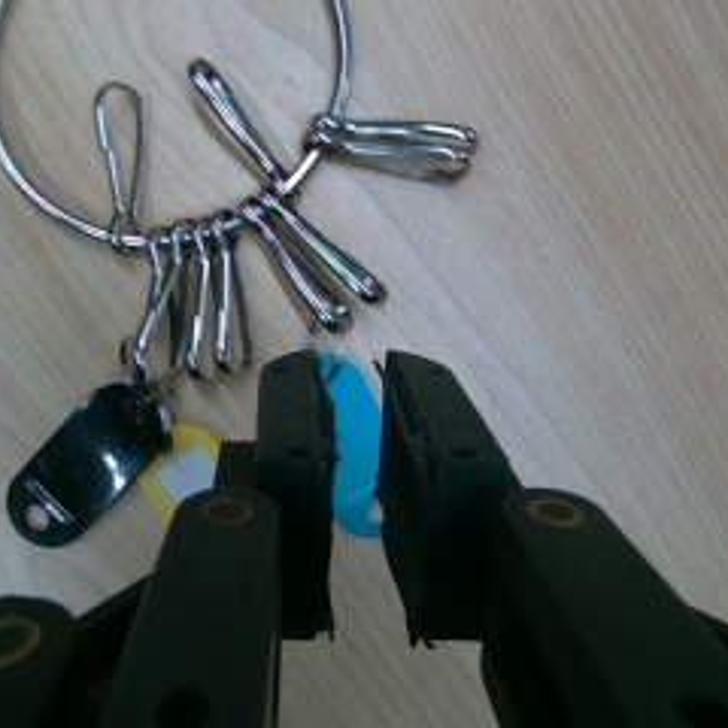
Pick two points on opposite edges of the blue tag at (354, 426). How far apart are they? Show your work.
True span ~ 4.2 cm
Edge pixels: (349, 363), (364, 535)
Apparent span = sqrt((364 - 349)**2 + (535 - 363)**2) = 173 px
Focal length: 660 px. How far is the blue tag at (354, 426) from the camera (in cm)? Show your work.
Depth = focal length * true span / apparent span = 660 * 4.2 / 173 = 16.0 cm
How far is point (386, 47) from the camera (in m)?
0.156
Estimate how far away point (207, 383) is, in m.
0.160
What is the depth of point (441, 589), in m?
0.075
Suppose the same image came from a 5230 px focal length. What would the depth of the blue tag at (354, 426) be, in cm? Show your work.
Depth = focal length * true span / apparent span = 5230 * 4.2 / 173 = 127.0 cm
